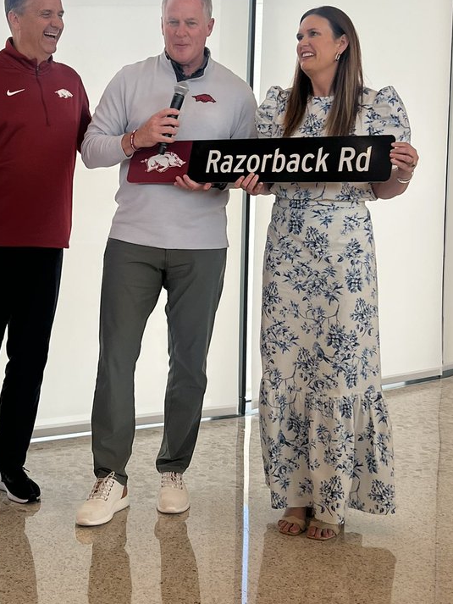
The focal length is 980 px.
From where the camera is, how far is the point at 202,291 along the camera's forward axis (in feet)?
9.03

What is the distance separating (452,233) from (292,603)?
3.12 m

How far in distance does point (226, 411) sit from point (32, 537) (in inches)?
63.4

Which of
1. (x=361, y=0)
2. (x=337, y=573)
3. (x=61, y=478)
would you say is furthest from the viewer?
(x=361, y=0)

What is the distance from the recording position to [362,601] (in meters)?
2.31

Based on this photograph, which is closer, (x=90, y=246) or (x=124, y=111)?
(x=124, y=111)

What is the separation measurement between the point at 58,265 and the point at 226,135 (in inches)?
24.0

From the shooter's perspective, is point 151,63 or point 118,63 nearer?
point 151,63

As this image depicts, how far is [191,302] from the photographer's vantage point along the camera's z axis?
2754 mm

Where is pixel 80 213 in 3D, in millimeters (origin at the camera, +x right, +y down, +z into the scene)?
(-549, -330, 3625)

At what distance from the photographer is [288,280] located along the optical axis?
8.68 ft

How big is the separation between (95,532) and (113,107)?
3.87ft

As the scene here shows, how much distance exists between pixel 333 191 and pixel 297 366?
18.8 inches

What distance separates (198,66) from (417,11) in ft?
7.49

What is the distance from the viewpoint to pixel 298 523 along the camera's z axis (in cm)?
274

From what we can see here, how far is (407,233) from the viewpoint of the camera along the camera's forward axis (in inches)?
187

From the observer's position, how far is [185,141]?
105 inches

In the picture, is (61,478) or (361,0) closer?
(61,478)

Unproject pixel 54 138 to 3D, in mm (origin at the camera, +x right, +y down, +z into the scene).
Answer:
(-485, -461, 2713)

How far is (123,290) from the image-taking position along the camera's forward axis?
273 cm

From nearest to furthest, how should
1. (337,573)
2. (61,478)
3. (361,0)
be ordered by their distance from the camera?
1. (337,573)
2. (61,478)
3. (361,0)

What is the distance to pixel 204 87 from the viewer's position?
2725 mm

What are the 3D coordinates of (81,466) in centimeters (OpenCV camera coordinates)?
(-49, 55, 333)
